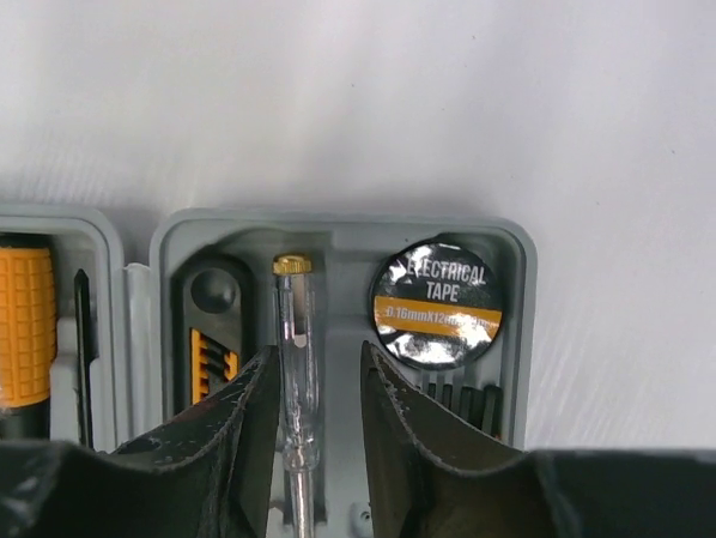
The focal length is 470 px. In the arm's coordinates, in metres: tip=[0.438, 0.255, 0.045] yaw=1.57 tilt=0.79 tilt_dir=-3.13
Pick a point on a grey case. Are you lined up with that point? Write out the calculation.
Grey case: pixel (333, 230)
Where the gripper would land if lowered vertically: (321, 348)
Offset right in the image ~ 0.003 m
Offset up in the image ~ 0.040 m
Image right, in the arm's axes = (cos(yaw), sin(yaw)) = (cos(1.57), sin(1.57)) = (0.001, 1.000)
Image up, in the arm's axes = (-sin(yaw), cos(yaw)) = (-1.000, 0.001)
Move = offset right * image right + offset up * image up = 0.003 * (0.001, 1.000) + 0.040 * (-1.000, 0.001) = (-0.040, 0.003) m
New position = tip + move = (0.438, 0.255) + (-0.040, 0.003) = (0.398, 0.258) m
Distance to move = sqrt((-0.040)**2 + 0.003**2) = 0.040 m
Lined up (within 0.02 m)? 0.040 >= 0.02, so no
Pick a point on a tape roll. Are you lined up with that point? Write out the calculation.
Tape roll: pixel (436, 302)
Where the gripper would land if lowered vertically: (321, 348)
Offset right in the image ~ 0.038 m
Offset up in the image ~ 0.017 m
Image right, in the arm's axes = (cos(yaw), sin(yaw)) = (cos(1.57), sin(1.57)) = (0.001, 1.000)
Image up, in the arm's axes = (-sin(yaw), cos(yaw)) = (-1.000, 0.001)
Move = offset right * image right + offset up * image up = 0.038 * (0.001, 1.000) + 0.017 * (-1.000, 0.001) = (-0.017, 0.038) m
New position = tip + move = (0.438, 0.255) + (-0.017, 0.038) = (0.421, 0.293) m
Distance to move = sqrt((-0.017)**2 + 0.038**2) = 0.042 m
Lined up (within 0.02 m)? 0.042 >= 0.02, so no
